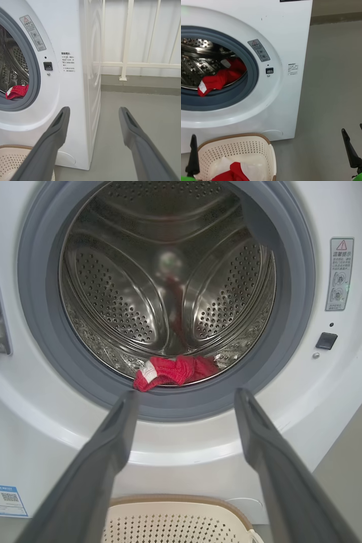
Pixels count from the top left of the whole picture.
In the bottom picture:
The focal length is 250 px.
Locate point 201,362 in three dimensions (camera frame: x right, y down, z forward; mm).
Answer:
(36, 0, 428)

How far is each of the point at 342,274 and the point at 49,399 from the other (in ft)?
1.298

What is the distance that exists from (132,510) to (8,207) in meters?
0.462

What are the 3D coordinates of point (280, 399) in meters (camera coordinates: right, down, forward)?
(0.147, 0.056, 0.360)

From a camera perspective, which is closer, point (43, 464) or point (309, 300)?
point (309, 300)

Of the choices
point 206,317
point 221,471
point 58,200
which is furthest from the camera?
point 206,317

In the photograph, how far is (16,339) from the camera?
0.286m

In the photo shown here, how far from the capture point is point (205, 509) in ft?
1.460

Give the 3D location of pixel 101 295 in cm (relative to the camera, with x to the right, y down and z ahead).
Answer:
(-17.8, -15.0, 55.0)

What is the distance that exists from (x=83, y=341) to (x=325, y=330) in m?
0.331

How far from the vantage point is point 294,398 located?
1.176 ft

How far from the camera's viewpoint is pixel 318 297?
28.0 cm

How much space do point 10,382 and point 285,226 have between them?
0.368 m

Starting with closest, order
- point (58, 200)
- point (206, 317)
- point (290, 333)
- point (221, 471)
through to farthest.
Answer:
point (58, 200) < point (290, 333) < point (221, 471) < point (206, 317)

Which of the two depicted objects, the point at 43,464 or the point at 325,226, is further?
the point at 43,464

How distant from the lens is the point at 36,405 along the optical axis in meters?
0.337

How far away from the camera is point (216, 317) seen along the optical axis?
0.599m

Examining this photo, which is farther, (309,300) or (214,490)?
(214,490)

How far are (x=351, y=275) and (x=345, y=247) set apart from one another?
0.035 metres

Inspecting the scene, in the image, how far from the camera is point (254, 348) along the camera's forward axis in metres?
0.358

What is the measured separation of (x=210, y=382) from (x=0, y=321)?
29.0cm

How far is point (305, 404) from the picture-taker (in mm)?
353

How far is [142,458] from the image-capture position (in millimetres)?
394
